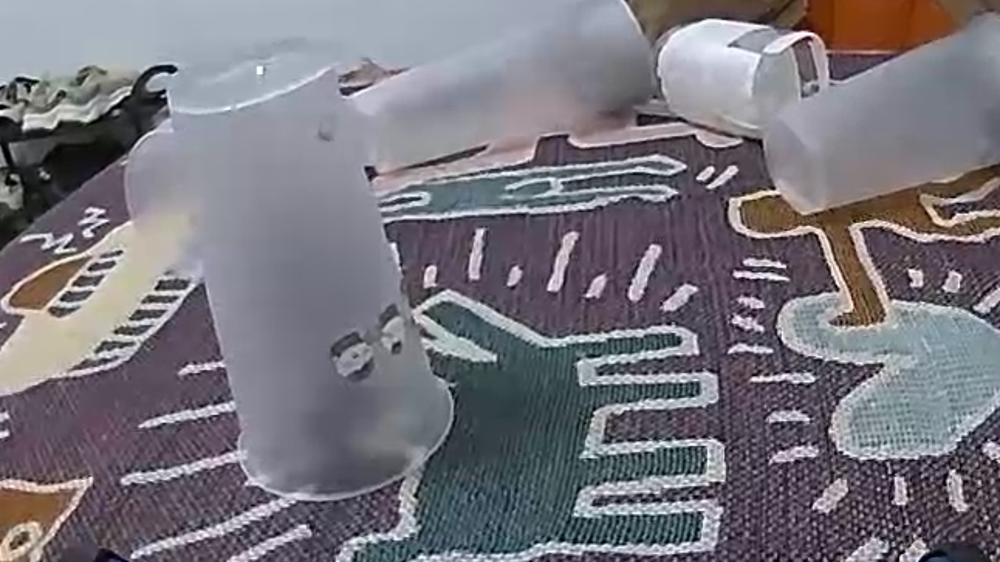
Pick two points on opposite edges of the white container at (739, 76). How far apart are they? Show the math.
Physical span: about 6.9 cm
Edge pixels: (731, 135), (750, 23)
Apparent span = sqrt((750 - 731)^2 + (135 - 23)^2) = 114 px
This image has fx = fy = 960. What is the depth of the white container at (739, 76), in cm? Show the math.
Distance = focal length * physical span / apparent span = 960 * 6.9 / 114 = 58.1 cm
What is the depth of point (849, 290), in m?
0.41
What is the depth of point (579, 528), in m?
0.30
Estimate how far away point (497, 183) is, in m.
0.56
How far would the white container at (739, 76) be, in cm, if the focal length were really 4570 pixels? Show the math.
Distance = focal length * physical span / apparent span = 4570 * 6.9 / 114 = 276.6 cm
